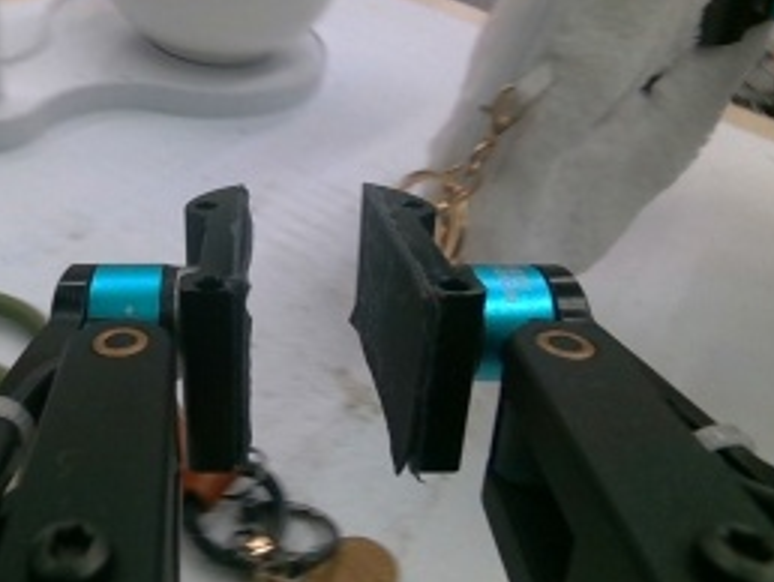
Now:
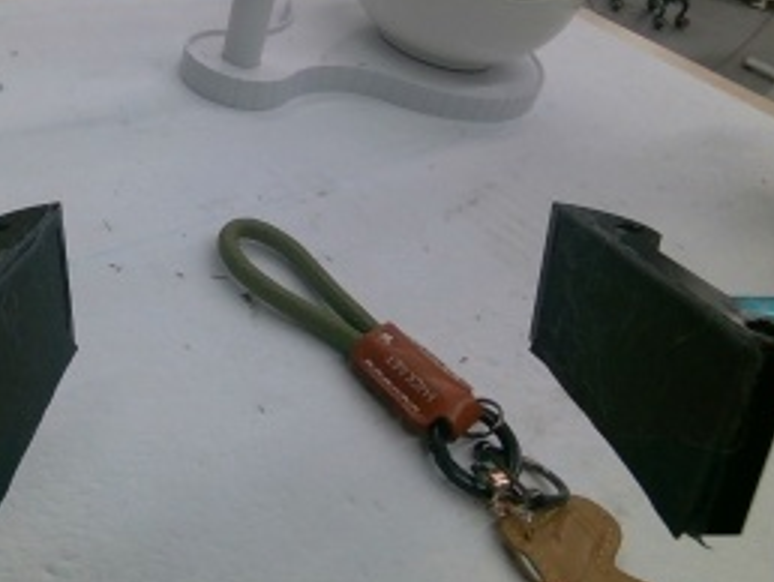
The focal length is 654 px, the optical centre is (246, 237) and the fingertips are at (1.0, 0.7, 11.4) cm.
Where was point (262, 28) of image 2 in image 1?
out of view
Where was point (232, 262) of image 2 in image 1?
out of view
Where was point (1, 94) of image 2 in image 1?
out of view
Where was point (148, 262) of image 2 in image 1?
out of view
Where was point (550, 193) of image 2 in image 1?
[335, 180]
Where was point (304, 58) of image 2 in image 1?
[58, 82]
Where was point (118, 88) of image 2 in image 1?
out of view
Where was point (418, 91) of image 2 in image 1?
[190, 96]
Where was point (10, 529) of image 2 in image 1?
out of view
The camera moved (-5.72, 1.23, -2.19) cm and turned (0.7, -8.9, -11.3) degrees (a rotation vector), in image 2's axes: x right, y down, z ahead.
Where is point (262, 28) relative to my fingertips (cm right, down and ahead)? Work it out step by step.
Same point in image 1: out of view, so can't triangulate
Estimated depth ≈ 31.8 cm
Right of the camera = (x - centre x) * depth / focal length = (262 - 246) * 31.8 / 654 = 0.8 cm
Down from the camera = (y - centre y) * depth / focal length = (28 - 237) * 31.8 / 654 = -10.2 cm
Offset = (right, down, depth) - fingertips = (0.8, -10.2, 31.8) - (1.0, 0.7, 11.4) = (-0.2, -10.9, 20.4) cm
Would the fingertips close on that exact spot? no
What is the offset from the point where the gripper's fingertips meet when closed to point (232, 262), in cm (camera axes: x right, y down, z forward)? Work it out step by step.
Same point in image 1: out of view, so can't triangulate
Estimated depth ≈ 22.5 cm
Right of the camera = (x - centre x) * depth / focal length = (232 - 246) * 22.5 / 654 = -0.5 cm
Down from the camera = (y - centre y) * depth / focal length = (262 - 237) * 22.5 / 654 = 0.9 cm
Offset = (right, down, depth) - fingertips = (-0.5, 0.9, 22.5) - (1.0, 0.7, 11.4) = (-1.5, 0.2, 11.1) cm
Would the fingertips close on that exact spot? no
